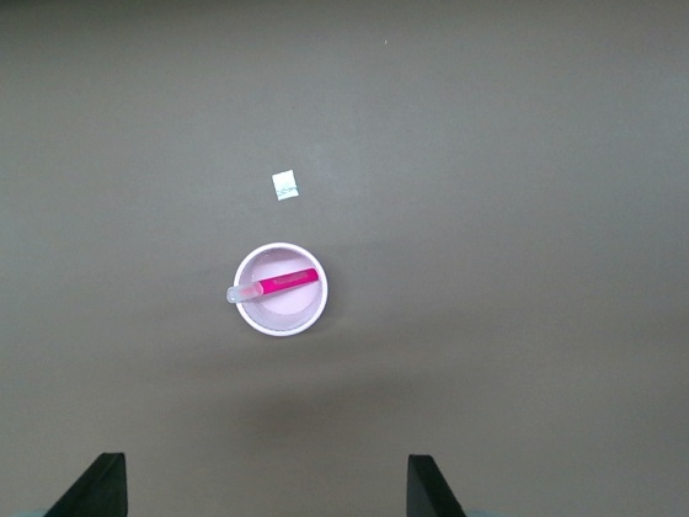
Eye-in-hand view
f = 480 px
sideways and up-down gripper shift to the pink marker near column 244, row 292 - left by 48mm; up by 25mm
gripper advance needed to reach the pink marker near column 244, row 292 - 340mm
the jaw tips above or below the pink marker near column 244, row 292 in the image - below
